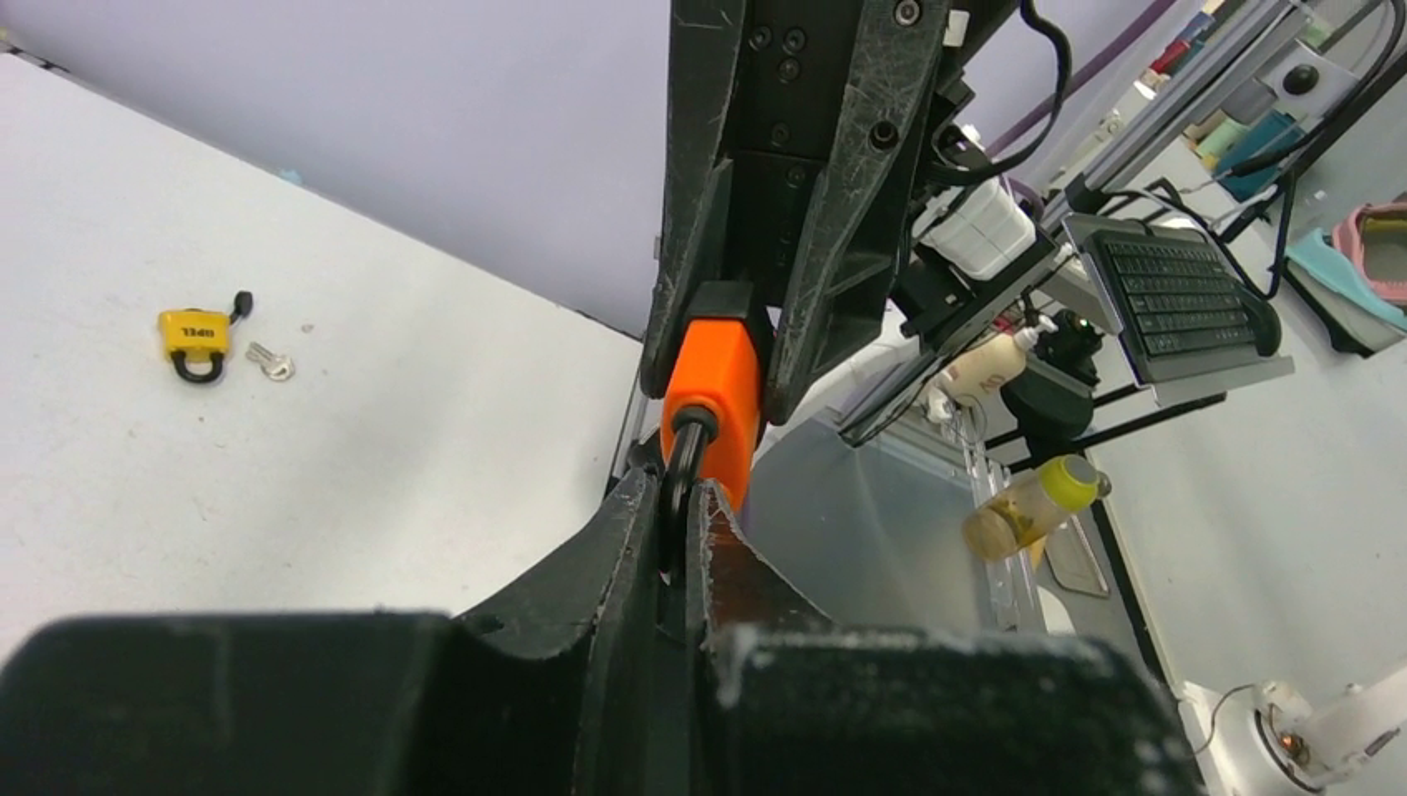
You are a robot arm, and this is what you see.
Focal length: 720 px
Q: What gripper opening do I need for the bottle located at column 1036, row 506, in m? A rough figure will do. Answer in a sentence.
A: From the image, the width of the bottle located at column 1036, row 506 is estimated at 0.07 m.
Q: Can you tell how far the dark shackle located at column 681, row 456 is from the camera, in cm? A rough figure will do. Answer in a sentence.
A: The z-distance from the camera to the dark shackle located at column 681, row 456 is 14 cm.
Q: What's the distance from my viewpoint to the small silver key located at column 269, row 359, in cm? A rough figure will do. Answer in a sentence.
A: From the viewpoint of this photo, the small silver key located at column 269, row 359 is 63 cm away.
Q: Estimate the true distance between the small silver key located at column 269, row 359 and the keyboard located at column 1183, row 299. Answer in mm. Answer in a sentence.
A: The keyboard located at column 1183, row 299 lies at a distance from the small silver key located at column 269, row 359 of about 862 mm.
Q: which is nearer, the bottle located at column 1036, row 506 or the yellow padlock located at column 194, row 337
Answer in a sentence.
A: The nearer to the camera, of the bottle located at column 1036, row 506 and the yellow padlock located at column 194, row 337, is the yellow padlock.
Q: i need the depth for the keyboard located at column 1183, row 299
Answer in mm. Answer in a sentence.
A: Looking through the camera, the keyboard located at column 1183, row 299 is about 701 mm away.
